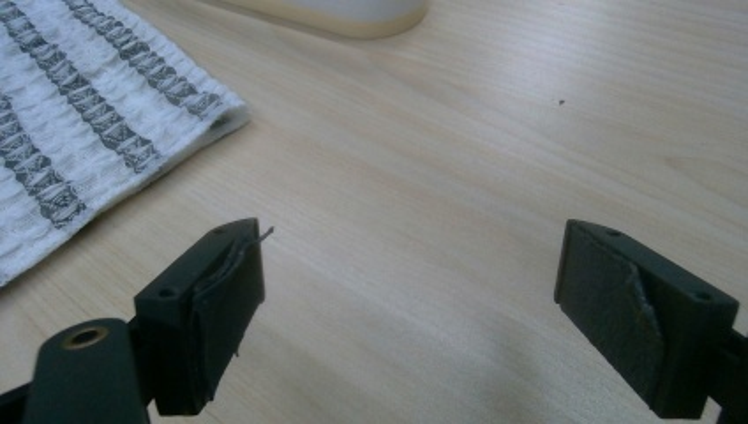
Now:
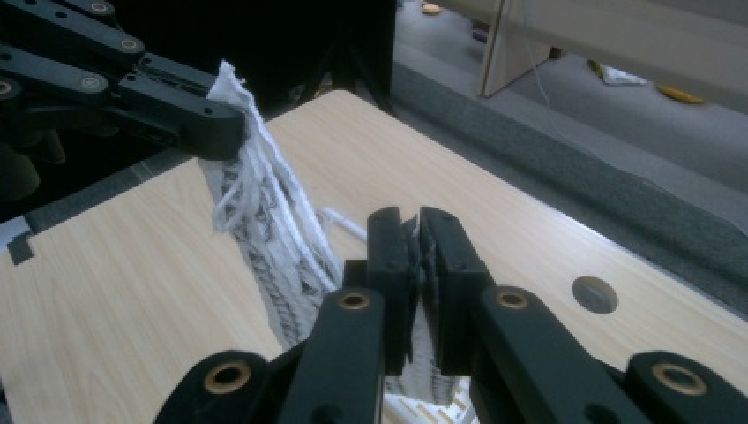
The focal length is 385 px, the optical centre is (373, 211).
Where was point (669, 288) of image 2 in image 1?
out of view
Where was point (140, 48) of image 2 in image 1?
moved
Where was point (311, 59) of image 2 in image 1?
out of view
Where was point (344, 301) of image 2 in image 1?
on the gripper
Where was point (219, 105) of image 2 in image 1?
moved
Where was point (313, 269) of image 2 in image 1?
moved
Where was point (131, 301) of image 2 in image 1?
out of view
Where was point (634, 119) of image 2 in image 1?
out of view
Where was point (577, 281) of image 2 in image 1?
out of view
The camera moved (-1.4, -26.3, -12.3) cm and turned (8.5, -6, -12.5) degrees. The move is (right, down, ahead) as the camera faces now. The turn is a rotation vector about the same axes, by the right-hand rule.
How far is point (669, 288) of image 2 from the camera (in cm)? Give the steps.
Same point in image 1: out of view, so can't triangulate
Depth: about 44.1 cm
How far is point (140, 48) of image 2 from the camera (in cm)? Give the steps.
Same point in image 1: it moved, so can't triangulate
Depth: about 14.3 cm
